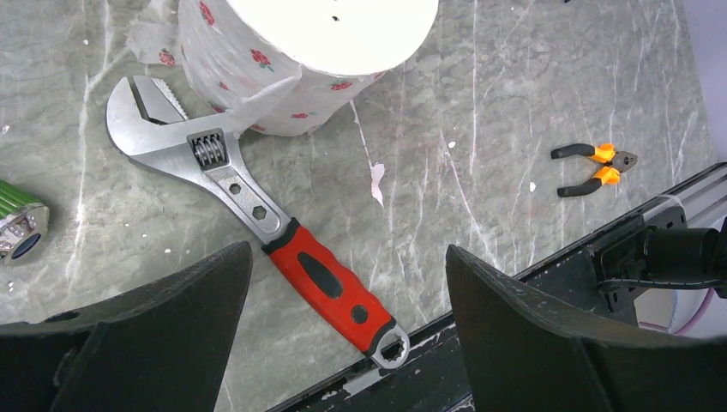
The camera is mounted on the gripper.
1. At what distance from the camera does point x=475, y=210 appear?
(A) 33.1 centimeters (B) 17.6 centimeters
A
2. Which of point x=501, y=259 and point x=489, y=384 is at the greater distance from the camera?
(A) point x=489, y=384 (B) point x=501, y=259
B
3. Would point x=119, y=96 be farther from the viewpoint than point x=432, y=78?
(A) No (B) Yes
A
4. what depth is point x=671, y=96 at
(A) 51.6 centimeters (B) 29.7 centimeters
A
